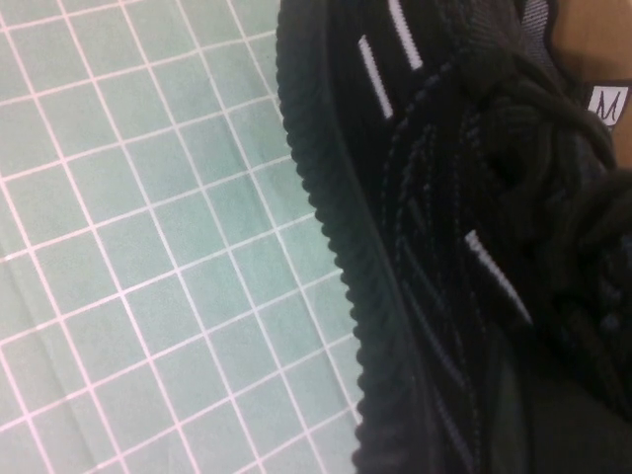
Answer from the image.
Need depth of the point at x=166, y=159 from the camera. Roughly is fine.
0.43 m or so.
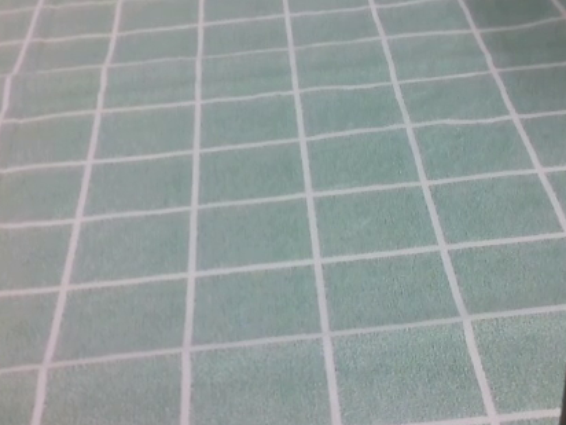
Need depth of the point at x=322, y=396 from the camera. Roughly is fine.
0.26 m or so.
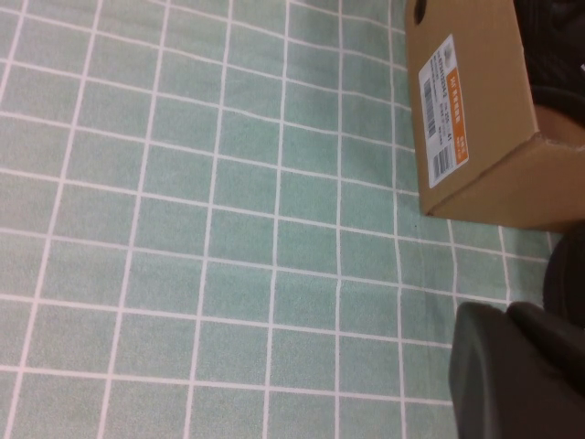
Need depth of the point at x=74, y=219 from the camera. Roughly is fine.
0.34 m or so.
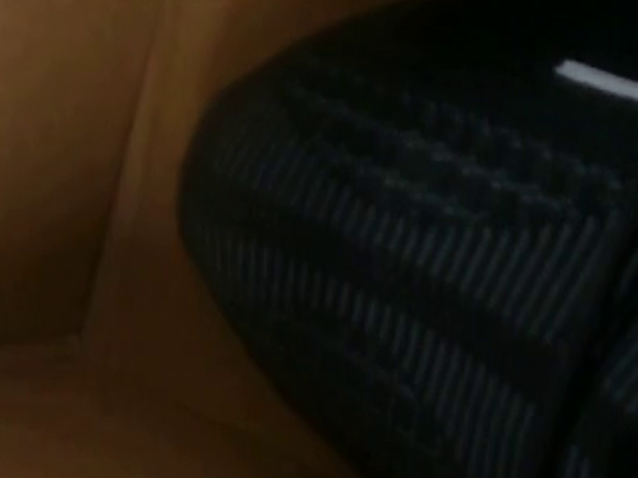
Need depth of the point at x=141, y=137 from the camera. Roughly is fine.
0.24 m or so.
